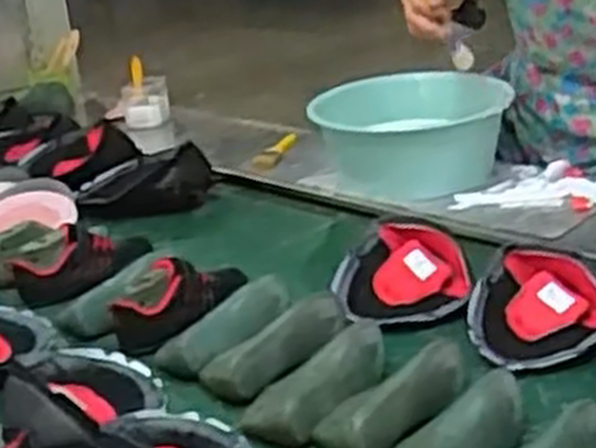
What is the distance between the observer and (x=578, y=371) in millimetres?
1040

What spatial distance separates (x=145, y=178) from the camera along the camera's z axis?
5.350 ft

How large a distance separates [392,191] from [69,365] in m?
0.643

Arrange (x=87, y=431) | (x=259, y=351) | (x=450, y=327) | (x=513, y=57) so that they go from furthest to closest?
(x=513, y=57)
(x=450, y=327)
(x=259, y=351)
(x=87, y=431)

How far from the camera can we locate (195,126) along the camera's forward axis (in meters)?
2.042

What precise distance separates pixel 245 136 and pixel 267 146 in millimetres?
105

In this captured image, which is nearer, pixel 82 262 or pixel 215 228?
pixel 82 262

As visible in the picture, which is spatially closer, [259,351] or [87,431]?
[87,431]

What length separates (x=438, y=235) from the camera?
1237 mm

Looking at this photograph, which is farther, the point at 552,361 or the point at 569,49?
the point at 569,49

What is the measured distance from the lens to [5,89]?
7.690ft

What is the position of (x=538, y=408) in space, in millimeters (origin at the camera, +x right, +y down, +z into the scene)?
(243, 186, 1011)

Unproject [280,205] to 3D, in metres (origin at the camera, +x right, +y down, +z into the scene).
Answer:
(-0.028, -0.030, 1.621)

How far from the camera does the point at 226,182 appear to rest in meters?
1.712

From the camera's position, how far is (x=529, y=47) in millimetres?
1560

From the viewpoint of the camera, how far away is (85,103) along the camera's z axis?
2369 mm

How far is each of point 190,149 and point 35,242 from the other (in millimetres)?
363

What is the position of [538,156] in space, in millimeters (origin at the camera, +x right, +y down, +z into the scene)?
(389, -109, 1621)

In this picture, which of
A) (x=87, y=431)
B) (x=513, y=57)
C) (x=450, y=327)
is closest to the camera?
(x=87, y=431)

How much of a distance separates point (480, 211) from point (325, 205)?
260mm

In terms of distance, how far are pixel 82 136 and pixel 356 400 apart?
1091 millimetres

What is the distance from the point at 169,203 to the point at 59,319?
1.349ft

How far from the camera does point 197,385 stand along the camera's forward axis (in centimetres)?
107.9
